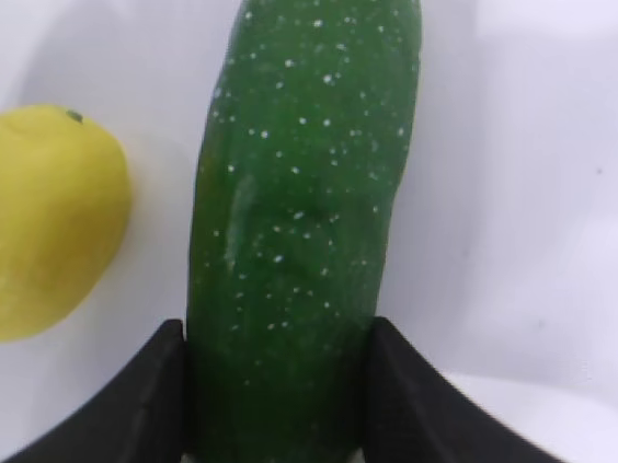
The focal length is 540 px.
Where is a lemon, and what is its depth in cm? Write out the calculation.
Location: (25, 224)
Opposite edges: (29, 106), (29, 336)
Size in the image = 336 - 106 = 230 px
True size ≈ 5.9 cm
Distance from the camera = focal length × true size / size in the image = 540 × 5.9 / 230 = 13.9 cm
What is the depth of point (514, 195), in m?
0.12
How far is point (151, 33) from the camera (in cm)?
15.1
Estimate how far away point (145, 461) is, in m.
0.08
